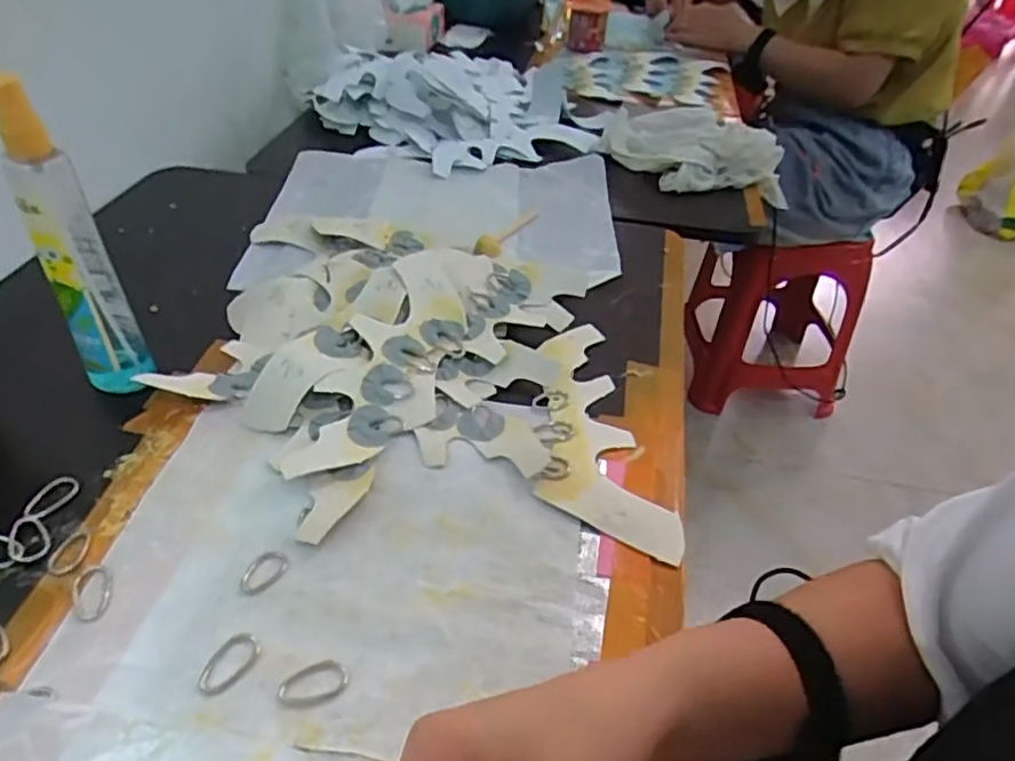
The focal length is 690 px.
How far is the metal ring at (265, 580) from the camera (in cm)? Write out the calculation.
Endpoints: (243, 593), (283, 553)
Physical size ≈ 3.2 cm
Size in pixels = √((283 - 243)² + (593 - 553)²) = 57 px
Depth = focal length · physical size / size in pixels = 690 · 3.2 / 57 = 38.7 cm
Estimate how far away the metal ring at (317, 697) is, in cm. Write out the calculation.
Endpoints: (277, 700), (347, 671)
Physical size ≈ 3.8 cm
Size in pixels = √((347 - 277)² + (700 - 671)²) = 76 px
Depth = focal length · physical size / size in pixels = 690 · 3.8 / 76 = 34.5 cm
